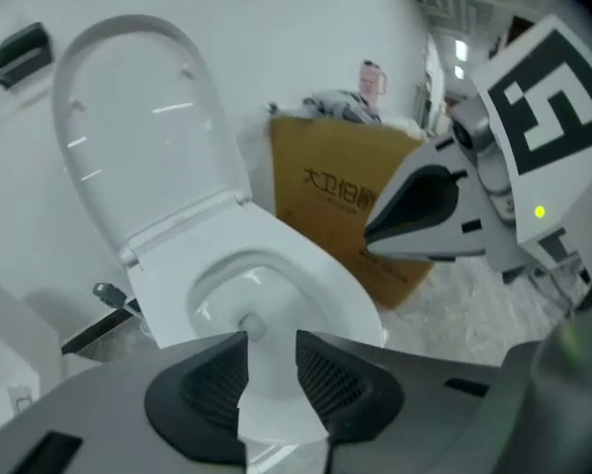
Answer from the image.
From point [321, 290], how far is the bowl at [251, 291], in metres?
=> 0.219
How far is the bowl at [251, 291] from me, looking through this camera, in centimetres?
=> 46.8
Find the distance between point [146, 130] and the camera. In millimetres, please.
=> 271
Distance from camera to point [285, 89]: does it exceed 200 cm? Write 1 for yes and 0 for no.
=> 0
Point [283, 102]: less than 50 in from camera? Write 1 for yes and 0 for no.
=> 1
